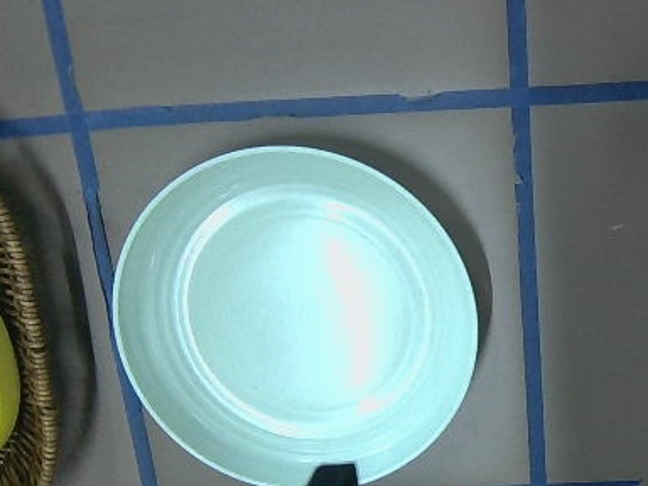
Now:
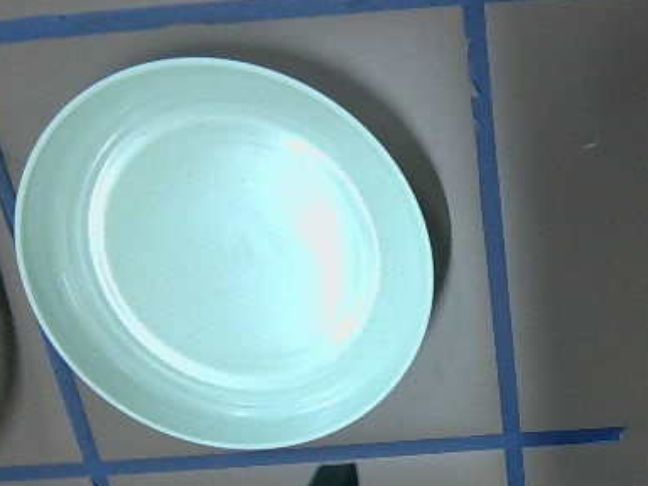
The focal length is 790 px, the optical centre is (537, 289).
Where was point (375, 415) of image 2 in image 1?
[417, 464]
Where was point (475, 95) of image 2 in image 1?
[518, 182]
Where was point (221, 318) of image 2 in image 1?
[284, 371]
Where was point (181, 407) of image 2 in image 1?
[242, 452]
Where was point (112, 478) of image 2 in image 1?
out of view
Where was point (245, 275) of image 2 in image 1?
[308, 334]
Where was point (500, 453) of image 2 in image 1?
out of view
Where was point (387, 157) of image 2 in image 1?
[442, 234]
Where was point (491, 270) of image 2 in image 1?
[526, 334]
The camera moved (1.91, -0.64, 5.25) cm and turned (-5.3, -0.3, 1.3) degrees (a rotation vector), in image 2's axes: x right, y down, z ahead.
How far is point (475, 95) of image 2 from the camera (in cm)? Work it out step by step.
Same point in image 1: (518, 182)
Lens distortion: small
Without the rotation = (518, 182) rotated by (5.3, 0.3, -1.3) degrees = (519, 107)
Shift in x = 519 - 475 = 44 px
Pixels from centre = 519 - 537 = -18 px
Depth = (focal length * move right - pixels from centre * move ahead) / shift = (790 * 1.91 - (-18) * 5.25) / 44 = (1508.9 - (-94.5)) / 44 = 1603.4 / 44 = 36.4 cm
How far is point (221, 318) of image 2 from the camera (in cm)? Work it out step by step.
Same point in image 1: (284, 371)
Lens distortion: small
Without the rotation = (284, 371) rotated by (5.3, 0.3, -1.3) degrees = (291, 303)
Shift in x = 291 - 221 = 70 px
Pixels from centre = 291 - 537 = -246 px
Depth = (focal length * move right - pixels from centre * move ahead) / shift = (790 * 1.91 - (-246) * 5.25) / 70 = (1508.9 - (-1291.5)) / 70 = 2800.4 / 70 = 40.0 cm
